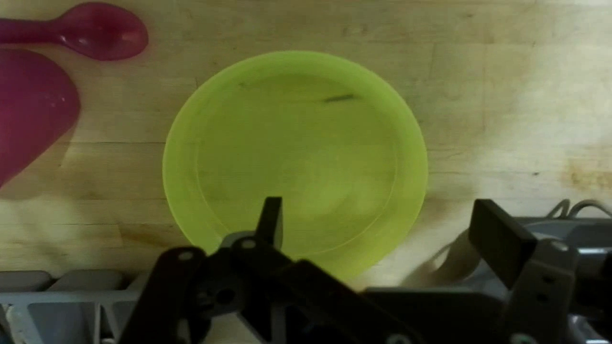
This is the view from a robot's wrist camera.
Point 98,274 appears at a camera distance of twenty-nine centimetres.
In camera coordinates, point 42,118 has a depth of twenty centimetres.
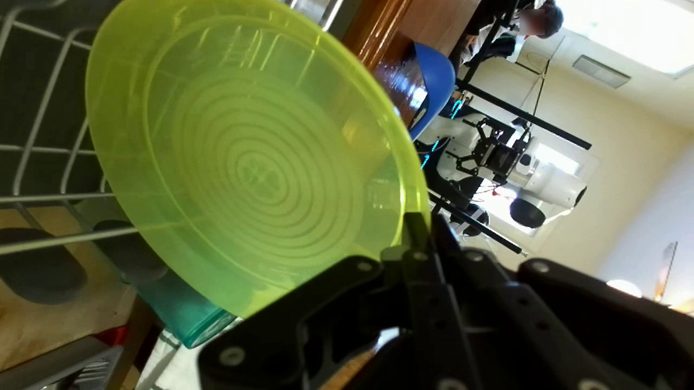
Point 371,346 appears at a camera distance of twelve centimetres.
In camera coordinates, point 572,24 has a depth of three hundred three centimetres.
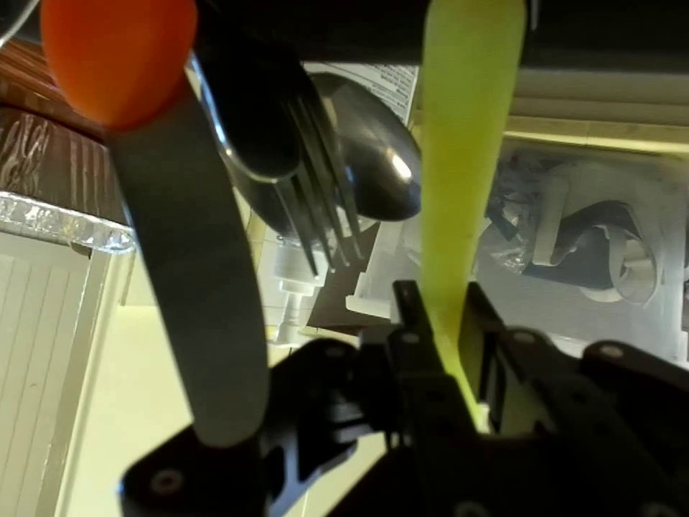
Point 275,207 appears at a camera distance of sixteen centimetres.
In camera coordinates, point 290,203 has a depth of fifteen centimetres.
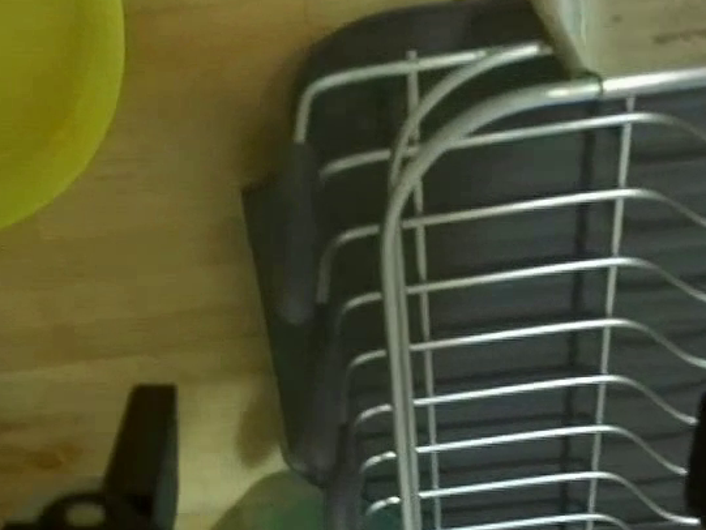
Point 90,414 appears at a camera distance of forty-seven centimetres.
In camera coordinates, point 162,103 has a depth of thirty-seven centimetres.
